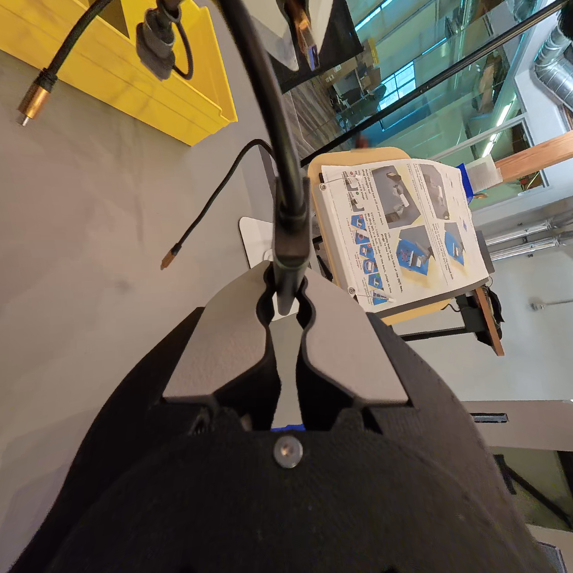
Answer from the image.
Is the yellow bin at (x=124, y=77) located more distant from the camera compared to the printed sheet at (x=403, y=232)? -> No.
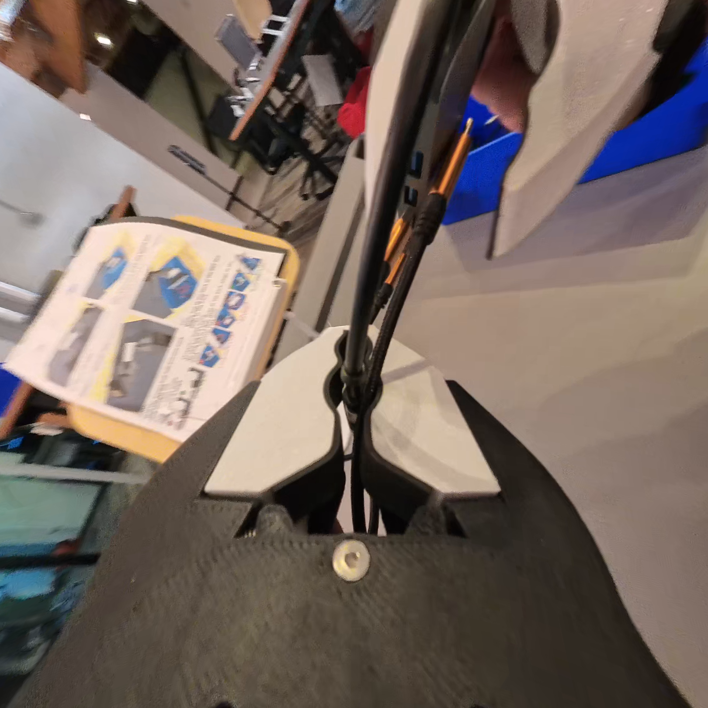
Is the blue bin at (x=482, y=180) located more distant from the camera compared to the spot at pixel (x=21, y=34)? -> No.
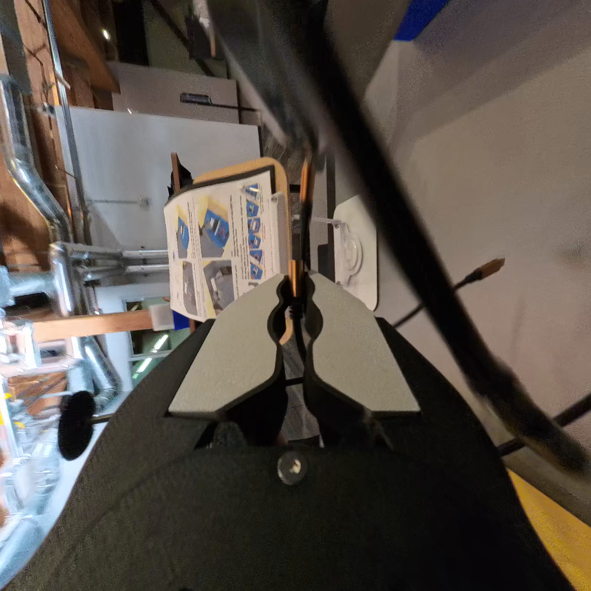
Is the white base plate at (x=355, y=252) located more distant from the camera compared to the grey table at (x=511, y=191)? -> Yes.
